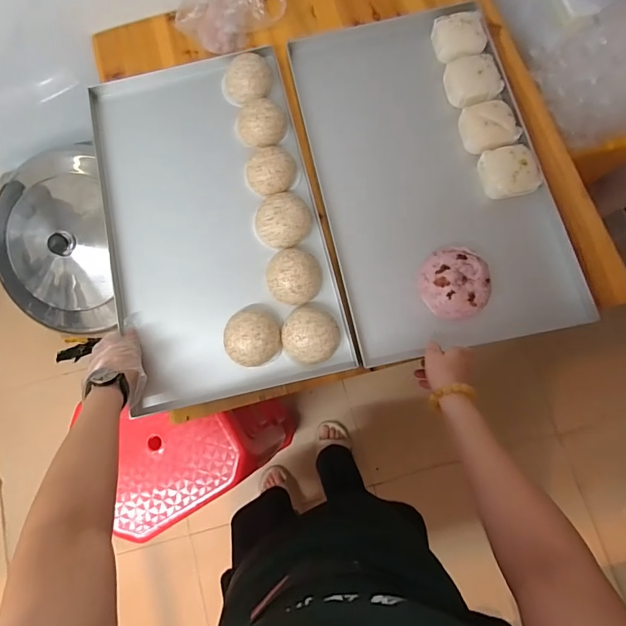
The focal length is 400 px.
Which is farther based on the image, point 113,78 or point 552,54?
point 552,54

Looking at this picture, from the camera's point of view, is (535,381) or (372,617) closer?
(372,617)

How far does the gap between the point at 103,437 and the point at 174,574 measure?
43.65 inches

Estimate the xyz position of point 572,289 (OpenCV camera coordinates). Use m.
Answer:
(0.394, -0.041, 0.664)

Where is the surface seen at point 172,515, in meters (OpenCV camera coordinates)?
(-0.260, 0.362, 0.732)

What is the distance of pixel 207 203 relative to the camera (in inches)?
32.90

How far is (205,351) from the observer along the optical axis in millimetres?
919

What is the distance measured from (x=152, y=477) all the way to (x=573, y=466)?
1.319m

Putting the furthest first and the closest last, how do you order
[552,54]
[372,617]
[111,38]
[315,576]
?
[552,54] > [111,38] > [315,576] > [372,617]

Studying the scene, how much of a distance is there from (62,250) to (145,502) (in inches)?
23.57

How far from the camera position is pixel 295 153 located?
2.309 feet

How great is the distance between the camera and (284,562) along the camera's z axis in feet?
2.368

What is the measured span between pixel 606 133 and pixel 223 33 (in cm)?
74.4

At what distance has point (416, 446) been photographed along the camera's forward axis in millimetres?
1280

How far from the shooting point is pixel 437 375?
0.578 m

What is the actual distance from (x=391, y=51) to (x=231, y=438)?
0.785 m

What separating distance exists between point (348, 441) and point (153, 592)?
779mm

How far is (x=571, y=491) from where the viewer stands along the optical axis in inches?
56.08

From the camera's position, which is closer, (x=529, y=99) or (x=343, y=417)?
(x=529, y=99)

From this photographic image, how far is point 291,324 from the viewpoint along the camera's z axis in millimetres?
617

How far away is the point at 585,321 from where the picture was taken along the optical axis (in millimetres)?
655

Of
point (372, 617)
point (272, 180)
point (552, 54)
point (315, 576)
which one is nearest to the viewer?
point (372, 617)

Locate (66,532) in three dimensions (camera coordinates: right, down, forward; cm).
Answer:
(-22.0, 19.3, 34.9)
